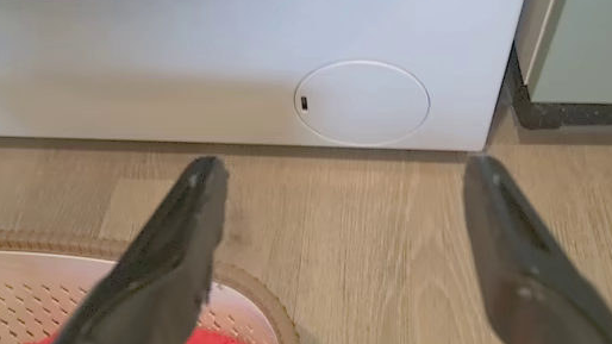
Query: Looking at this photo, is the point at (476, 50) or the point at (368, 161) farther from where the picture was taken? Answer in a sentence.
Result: In this photo, of the point at (476, 50) and the point at (368, 161), the more distant one is the point at (368, 161).
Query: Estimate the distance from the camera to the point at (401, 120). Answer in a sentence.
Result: The camera is separated from the point at (401, 120) by 501 millimetres.
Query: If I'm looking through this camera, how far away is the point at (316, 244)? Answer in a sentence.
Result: Relative to the camera, the point at (316, 244) sits at a depth of 525 millimetres.
